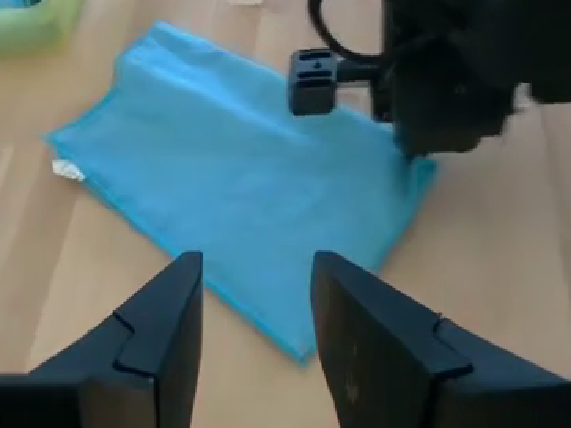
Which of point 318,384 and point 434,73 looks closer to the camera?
point 434,73

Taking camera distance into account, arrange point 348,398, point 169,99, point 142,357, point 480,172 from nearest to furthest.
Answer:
point 142,357, point 348,398, point 480,172, point 169,99

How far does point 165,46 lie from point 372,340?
476 mm

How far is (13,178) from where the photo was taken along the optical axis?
440mm

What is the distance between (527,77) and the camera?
25.6cm

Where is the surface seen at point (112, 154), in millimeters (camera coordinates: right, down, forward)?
(-157, -53, 444)

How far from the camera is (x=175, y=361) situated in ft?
0.242

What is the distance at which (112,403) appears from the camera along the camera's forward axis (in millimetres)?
45

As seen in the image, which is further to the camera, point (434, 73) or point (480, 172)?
point (480, 172)

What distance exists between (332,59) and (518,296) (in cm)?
20.5

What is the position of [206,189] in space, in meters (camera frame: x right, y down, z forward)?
(-0.067, -0.020, 0.422)

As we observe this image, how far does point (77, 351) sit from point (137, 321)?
1.1 centimetres

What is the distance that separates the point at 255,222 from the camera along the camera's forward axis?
15.98 inches

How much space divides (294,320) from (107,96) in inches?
10.98

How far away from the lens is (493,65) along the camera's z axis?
25.0cm

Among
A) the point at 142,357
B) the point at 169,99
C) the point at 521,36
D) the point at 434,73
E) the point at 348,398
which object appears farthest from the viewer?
the point at 169,99

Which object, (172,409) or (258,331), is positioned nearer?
(172,409)

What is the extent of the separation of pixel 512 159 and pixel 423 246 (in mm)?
101

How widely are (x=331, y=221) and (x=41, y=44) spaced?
358mm

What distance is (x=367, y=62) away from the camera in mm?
345

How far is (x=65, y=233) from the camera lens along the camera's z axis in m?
0.412

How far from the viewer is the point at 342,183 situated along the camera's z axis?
1.364 ft

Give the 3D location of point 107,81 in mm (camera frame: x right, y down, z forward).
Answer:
(-177, -133, 484)
